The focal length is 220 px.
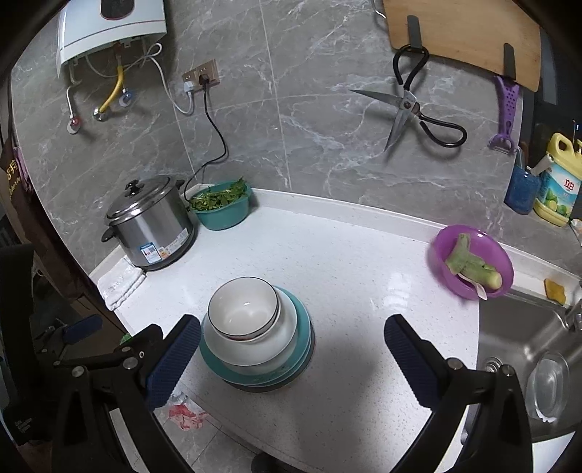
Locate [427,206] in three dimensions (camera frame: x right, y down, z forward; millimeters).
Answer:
(330, -90, 473)

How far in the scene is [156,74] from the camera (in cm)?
52.5

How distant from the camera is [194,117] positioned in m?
0.66

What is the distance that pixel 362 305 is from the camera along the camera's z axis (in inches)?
16.70

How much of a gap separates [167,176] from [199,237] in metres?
0.22

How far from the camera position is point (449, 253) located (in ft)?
1.40

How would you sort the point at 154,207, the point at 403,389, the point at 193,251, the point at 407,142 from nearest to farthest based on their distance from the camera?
the point at 403,389 → the point at 407,142 → the point at 154,207 → the point at 193,251

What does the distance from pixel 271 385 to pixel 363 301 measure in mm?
243

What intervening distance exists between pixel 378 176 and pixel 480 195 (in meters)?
0.26

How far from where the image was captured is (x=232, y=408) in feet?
0.98

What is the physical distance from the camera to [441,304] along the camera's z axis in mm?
383

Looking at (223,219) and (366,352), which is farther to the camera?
(223,219)

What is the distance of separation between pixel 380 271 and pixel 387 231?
138 millimetres

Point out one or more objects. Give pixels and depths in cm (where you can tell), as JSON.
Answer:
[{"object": "wide white bowl", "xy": [276, 345]}, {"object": "smaller dark-rimmed white bowl", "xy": [243, 309]}, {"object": "steel pot", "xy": [149, 225], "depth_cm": 49.9}, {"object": "white counter", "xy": [345, 262], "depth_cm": 51.5}, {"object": "sink", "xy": [527, 364]}]

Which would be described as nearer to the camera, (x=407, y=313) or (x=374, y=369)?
(x=374, y=369)

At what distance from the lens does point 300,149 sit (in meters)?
0.56

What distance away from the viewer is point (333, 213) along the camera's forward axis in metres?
0.62

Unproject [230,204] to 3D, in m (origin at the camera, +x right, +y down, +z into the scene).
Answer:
(-0.182, -0.112, 0.630)
